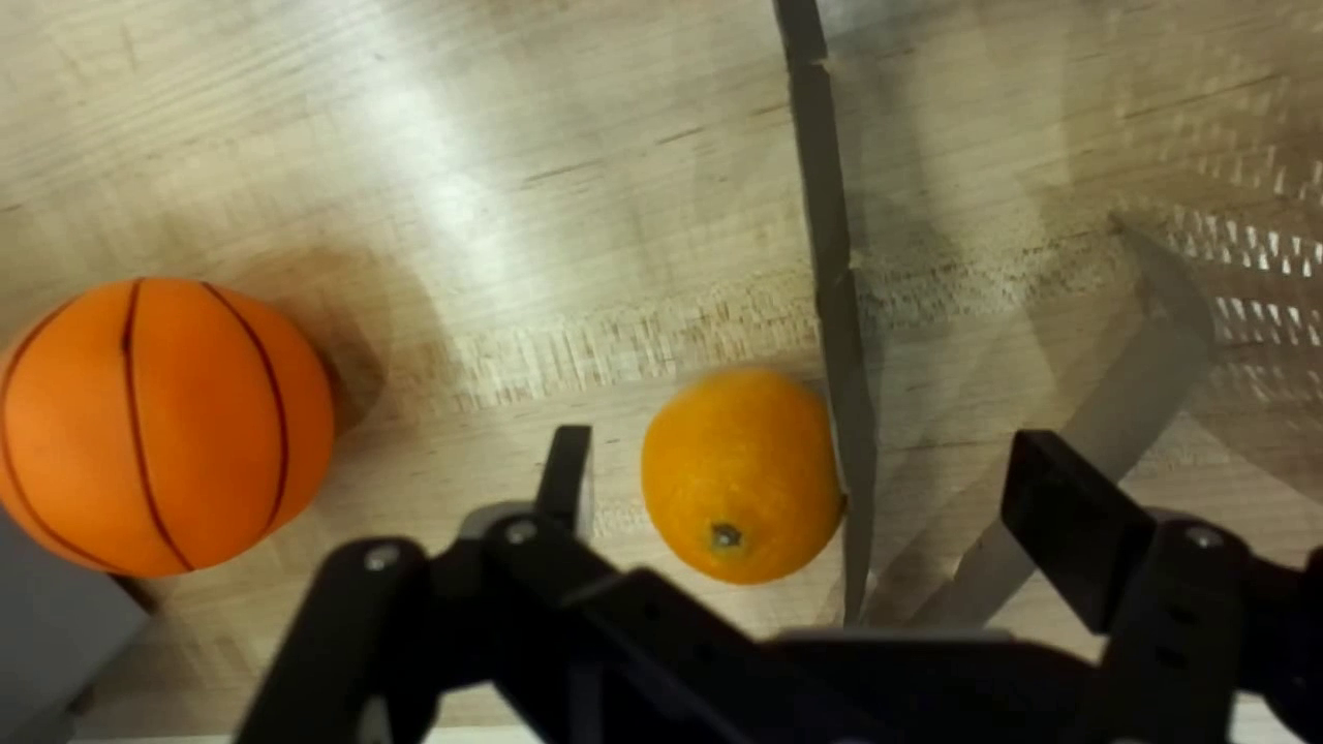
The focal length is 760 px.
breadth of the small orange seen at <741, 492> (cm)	5
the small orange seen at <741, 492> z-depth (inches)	7
